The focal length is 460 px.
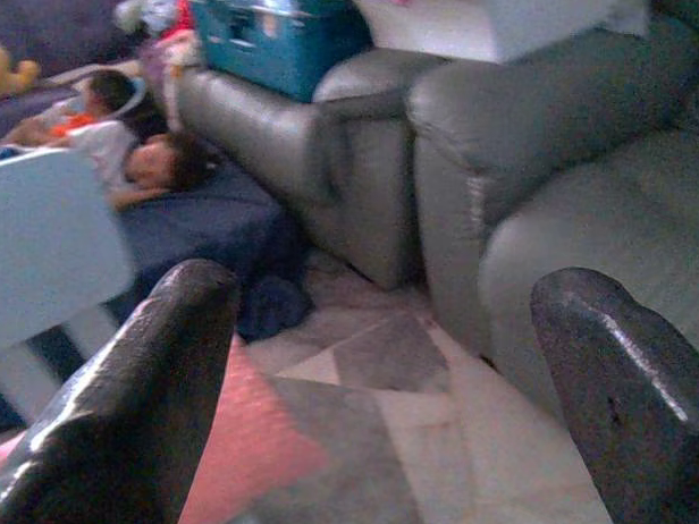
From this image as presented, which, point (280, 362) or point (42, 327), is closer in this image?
point (42, 327)

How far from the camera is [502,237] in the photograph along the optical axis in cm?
63.0

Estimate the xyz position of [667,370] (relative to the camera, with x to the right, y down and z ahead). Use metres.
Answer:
(0.043, 0.015, 0.061)

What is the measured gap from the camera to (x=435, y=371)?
38.18 inches

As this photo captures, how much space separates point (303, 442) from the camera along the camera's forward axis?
0.563 meters

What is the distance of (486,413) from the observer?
891mm

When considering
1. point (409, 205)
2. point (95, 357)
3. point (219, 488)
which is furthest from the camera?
point (409, 205)

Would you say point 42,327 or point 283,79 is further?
point 283,79

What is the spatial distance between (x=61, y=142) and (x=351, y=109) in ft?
2.598

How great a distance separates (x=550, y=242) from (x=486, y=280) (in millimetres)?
118

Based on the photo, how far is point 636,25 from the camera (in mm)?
804

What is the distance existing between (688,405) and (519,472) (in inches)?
34.43

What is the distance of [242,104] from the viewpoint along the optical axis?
3.791 feet

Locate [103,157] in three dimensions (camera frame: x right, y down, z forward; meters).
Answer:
(-0.637, -0.272, 1.195)

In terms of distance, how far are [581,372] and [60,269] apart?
0.596 meters

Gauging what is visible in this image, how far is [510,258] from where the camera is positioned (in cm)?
62.1

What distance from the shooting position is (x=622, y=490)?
0.068m

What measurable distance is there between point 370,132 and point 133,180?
0.719m

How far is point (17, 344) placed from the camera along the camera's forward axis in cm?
54.2

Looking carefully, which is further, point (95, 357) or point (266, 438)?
point (266, 438)

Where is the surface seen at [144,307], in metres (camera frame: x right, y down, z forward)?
(-0.034, 0.008, 0.076)

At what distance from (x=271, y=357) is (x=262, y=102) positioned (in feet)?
1.968

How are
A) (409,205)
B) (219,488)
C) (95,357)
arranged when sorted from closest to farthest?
(95,357)
(219,488)
(409,205)
